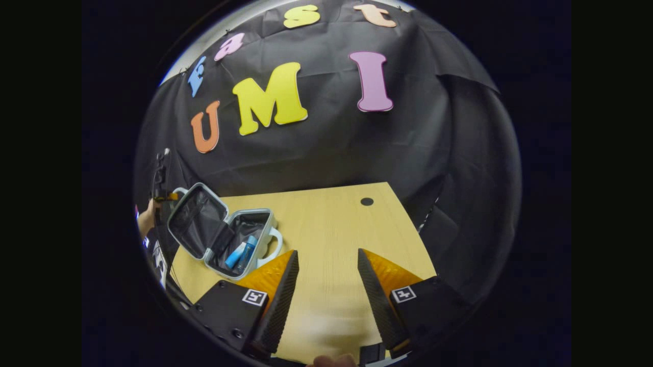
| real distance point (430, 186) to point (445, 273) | 0.673 m. |
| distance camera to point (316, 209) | 0.682 m. |
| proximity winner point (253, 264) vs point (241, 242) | Point (253, 264). |
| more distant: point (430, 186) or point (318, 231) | Point (430, 186). |
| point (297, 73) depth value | 0.510 m. |
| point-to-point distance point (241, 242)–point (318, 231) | 0.284 m. |
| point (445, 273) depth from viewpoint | 0.772 m. |
